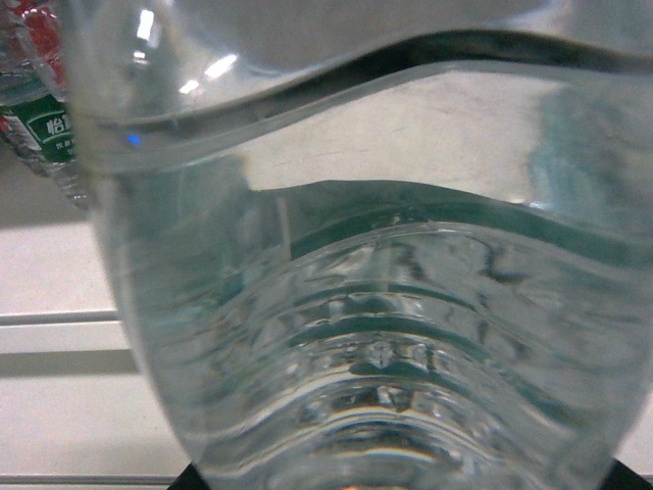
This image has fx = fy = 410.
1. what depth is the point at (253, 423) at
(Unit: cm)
7.3 centimeters.
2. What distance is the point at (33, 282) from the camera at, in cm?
35.5 centimeters.
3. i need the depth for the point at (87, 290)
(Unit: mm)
337 millimeters.
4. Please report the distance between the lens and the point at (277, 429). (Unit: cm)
6.9 centimeters.
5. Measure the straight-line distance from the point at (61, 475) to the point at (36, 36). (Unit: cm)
49.0 centimeters.
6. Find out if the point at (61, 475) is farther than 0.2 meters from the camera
Yep.
